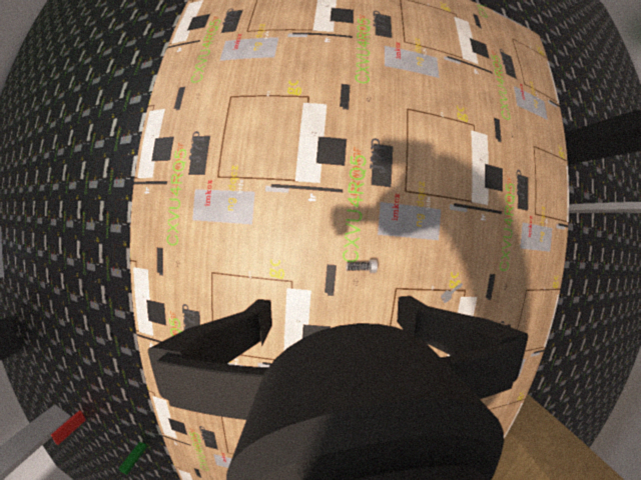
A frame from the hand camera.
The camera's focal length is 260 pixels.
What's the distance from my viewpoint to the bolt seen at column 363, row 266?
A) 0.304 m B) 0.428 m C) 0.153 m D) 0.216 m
B
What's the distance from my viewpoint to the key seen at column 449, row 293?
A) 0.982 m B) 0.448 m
B
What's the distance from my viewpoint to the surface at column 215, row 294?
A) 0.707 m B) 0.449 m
B
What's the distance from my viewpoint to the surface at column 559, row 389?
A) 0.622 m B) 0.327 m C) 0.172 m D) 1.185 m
D
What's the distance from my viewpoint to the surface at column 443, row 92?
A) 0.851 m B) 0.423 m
B
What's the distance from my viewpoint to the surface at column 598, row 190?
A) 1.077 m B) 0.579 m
A
